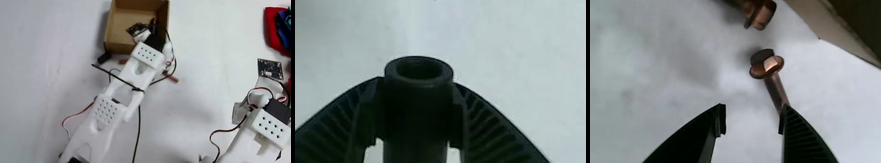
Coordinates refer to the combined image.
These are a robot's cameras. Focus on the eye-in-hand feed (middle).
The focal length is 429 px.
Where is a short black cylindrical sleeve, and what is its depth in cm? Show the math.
Location: (415, 139)
Opposite edges: (385, 124), (448, 129)
Size in the image = sqrt((448 - 385)^2 + (129 - 124)^2) = 63 px
Actual size: about 1.9 cm
Depth = focal length * actual size / size in the image = 429 * 1.9 / 63 = 12.9 cm
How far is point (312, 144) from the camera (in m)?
0.10
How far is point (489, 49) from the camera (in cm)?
20.6
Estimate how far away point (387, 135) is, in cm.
13.2
